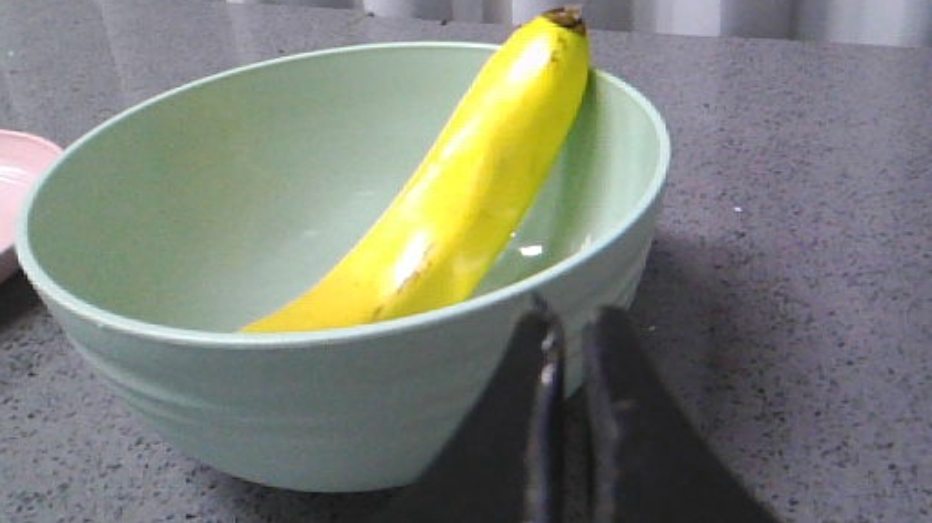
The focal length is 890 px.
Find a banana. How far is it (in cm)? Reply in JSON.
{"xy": [455, 190], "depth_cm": 31.3}
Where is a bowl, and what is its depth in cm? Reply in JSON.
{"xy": [190, 206], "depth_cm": 33.4}
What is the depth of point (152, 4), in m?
0.792
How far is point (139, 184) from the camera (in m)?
0.315
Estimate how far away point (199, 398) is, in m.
0.220
